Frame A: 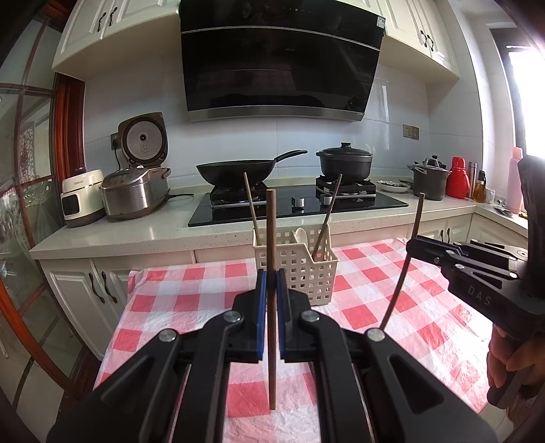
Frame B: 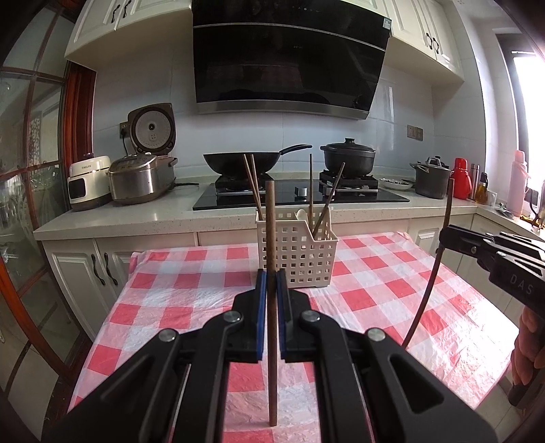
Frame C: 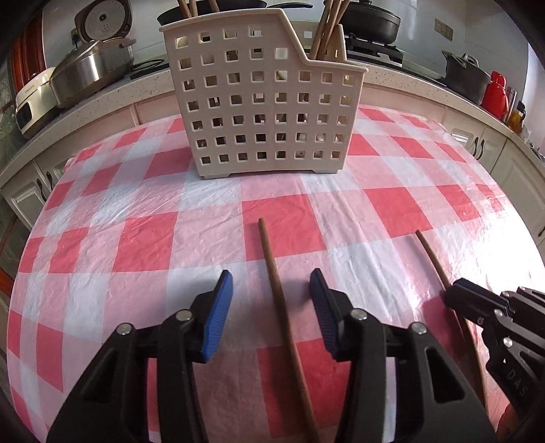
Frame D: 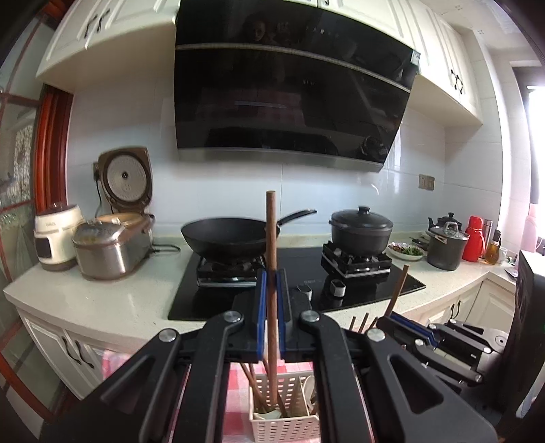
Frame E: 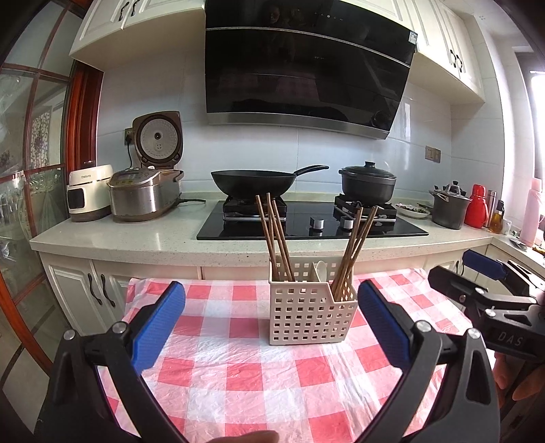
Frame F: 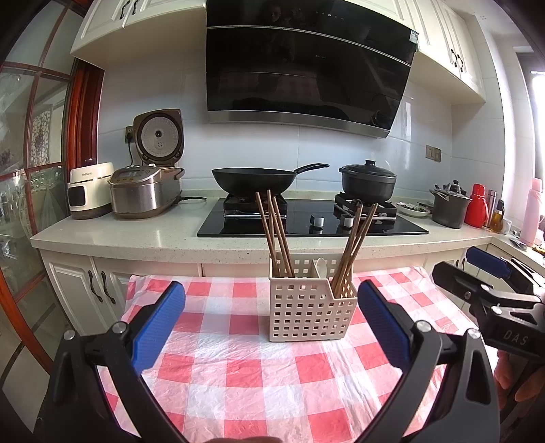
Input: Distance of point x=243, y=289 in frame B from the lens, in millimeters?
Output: 408 mm
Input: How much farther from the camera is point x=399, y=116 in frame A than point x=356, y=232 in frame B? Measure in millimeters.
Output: 465 mm
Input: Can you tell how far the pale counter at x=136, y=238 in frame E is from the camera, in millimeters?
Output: 528 mm
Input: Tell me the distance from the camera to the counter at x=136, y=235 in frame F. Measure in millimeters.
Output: 533 mm
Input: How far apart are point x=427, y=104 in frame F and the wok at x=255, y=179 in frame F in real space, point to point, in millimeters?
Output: 1339 mm
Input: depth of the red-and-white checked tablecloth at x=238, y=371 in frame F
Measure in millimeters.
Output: 272 mm
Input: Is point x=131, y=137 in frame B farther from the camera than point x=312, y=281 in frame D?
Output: yep
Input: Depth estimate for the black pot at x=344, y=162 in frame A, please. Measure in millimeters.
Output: 757 mm
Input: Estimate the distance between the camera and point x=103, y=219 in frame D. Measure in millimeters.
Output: 606 mm
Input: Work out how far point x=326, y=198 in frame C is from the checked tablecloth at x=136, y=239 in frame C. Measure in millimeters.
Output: 167 mm
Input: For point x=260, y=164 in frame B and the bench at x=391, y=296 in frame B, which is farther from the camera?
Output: point x=260, y=164 in frame B
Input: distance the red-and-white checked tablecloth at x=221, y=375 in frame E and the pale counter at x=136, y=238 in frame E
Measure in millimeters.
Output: 458 mm
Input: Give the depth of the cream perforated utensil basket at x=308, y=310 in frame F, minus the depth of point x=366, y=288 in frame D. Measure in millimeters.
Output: -281 mm
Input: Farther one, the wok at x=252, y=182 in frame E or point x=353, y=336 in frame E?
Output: the wok at x=252, y=182 in frame E
